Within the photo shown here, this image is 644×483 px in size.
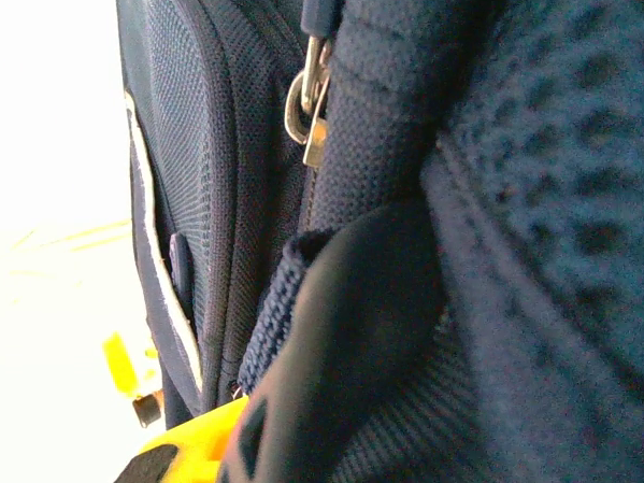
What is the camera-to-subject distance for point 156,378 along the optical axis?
546mm

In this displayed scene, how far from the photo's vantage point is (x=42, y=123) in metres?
0.51

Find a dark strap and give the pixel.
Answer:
(275, 313)

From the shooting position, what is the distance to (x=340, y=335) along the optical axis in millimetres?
67

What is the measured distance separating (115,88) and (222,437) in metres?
0.56

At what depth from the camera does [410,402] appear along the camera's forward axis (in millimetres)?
70

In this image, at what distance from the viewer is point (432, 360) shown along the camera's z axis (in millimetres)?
71

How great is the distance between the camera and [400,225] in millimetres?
78

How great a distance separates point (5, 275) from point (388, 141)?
544 millimetres

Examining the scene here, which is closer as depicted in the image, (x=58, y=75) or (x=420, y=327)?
(x=420, y=327)

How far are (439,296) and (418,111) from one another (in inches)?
1.32

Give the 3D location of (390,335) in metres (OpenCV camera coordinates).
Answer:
(0.011, 0.016, 0.071)

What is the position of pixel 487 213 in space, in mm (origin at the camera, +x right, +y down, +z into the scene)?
(26, -4, 67)

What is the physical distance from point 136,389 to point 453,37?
585 millimetres

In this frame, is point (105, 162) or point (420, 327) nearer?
point (420, 327)

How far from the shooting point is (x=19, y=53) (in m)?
0.41

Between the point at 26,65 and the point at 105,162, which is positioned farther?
the point at 105,162

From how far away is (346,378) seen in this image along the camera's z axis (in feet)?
0.22
